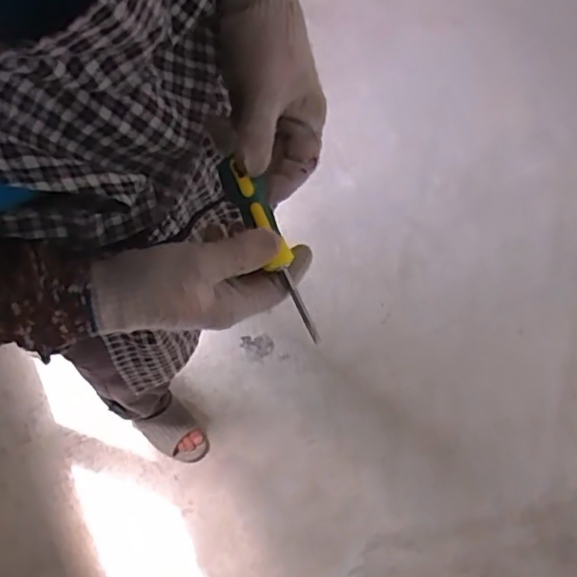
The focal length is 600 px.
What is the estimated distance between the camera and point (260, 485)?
1145 mm

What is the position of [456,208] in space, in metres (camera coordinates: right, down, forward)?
(0.421, -0.201, 1.519)

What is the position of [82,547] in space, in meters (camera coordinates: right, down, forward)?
(-0.377, 0.473, 1.063)

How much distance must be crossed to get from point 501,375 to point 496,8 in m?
1.104

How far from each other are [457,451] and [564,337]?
37.6cm

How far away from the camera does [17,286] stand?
379mm

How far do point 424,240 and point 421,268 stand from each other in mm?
81

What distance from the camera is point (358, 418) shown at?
4.026 feet

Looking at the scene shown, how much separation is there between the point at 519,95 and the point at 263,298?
4.897 feet

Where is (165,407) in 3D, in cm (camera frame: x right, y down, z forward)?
(-24.4, 23.5, 116.5)

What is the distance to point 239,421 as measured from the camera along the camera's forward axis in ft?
3.927

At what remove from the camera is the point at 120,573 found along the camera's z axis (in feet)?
3.460

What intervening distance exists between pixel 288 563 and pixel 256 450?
0.213m

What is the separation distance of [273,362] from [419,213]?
1.844ft

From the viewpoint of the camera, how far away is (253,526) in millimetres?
1115

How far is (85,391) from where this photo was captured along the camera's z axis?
1.180 m

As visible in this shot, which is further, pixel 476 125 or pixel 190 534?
pixel 476 125

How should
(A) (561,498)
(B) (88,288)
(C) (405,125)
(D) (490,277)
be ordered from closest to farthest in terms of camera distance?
(B) (88,288), (A) (561,498), (D) (490,277), (C) (405,125)

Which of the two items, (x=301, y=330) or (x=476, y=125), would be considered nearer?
(x=301, y=330)

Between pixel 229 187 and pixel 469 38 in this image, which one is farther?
pixel 469 38

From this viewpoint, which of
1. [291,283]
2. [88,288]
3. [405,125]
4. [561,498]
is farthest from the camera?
[405,125]

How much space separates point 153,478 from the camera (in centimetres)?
112.9

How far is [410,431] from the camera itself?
48.76 inches
